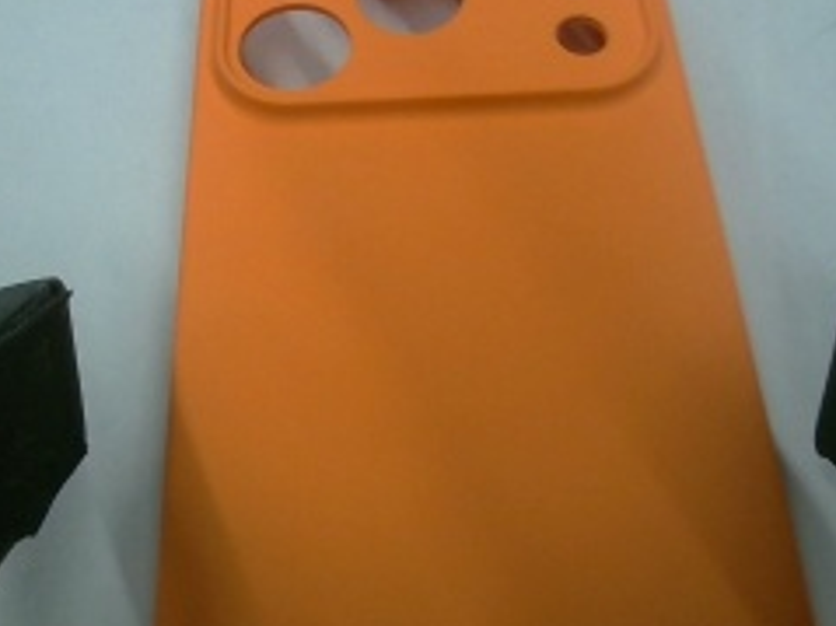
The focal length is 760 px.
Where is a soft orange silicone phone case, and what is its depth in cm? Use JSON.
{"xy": [477, 519], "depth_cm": 8.2}
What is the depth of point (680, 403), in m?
0.09
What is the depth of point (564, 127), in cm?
9.9
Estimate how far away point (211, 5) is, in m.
0.12
